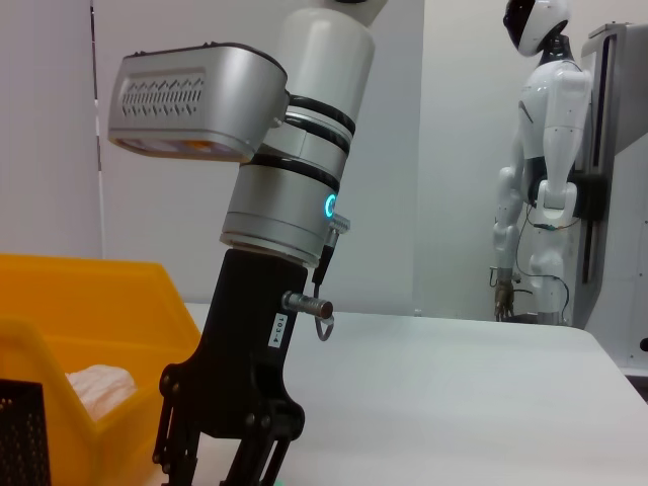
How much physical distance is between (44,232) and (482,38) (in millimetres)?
2080

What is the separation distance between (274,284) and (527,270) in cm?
209.9

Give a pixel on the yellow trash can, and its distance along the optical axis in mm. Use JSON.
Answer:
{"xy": [102, 315], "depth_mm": 453}

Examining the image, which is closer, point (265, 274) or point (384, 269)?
point (265, 274)

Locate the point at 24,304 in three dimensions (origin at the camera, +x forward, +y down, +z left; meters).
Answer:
(0.466, 0.045, 0.219)

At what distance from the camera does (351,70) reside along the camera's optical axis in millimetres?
328

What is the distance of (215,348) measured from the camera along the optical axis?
12.07 inches

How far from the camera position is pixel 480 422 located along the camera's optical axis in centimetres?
46.9

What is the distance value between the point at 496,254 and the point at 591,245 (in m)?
0.47

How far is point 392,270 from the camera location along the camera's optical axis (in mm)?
756

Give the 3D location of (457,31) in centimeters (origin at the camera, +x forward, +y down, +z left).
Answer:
(238.5, -81.8, -53.6)

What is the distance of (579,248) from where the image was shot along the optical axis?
1.87m

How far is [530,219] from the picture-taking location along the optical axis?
1811mm

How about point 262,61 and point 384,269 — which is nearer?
point 262,61

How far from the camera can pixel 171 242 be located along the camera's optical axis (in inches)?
30.94

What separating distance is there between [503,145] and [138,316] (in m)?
2.21

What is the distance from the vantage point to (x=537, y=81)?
5.998 ft

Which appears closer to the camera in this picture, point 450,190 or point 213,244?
point 213,244

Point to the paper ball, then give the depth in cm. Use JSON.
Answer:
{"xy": [99, 387], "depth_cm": 40.1}
